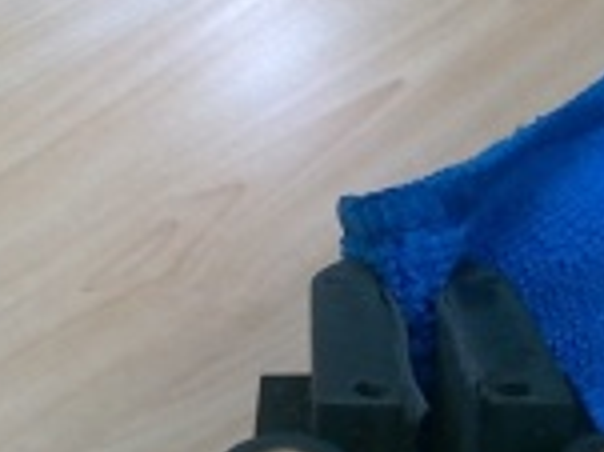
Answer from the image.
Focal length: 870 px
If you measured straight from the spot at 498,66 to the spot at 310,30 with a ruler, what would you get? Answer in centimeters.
Going straight from the spot at 498,66 to the spot at 310,30 covers 7.3 cm.
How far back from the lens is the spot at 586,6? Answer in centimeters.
From where the picture was taken, the spot at 586,6 is about 33.3 cm away.
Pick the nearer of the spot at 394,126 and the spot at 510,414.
Between the spot at 510,414 and the spot at 394,126, the nearer to the camera turns out to be the spot at 510,414.
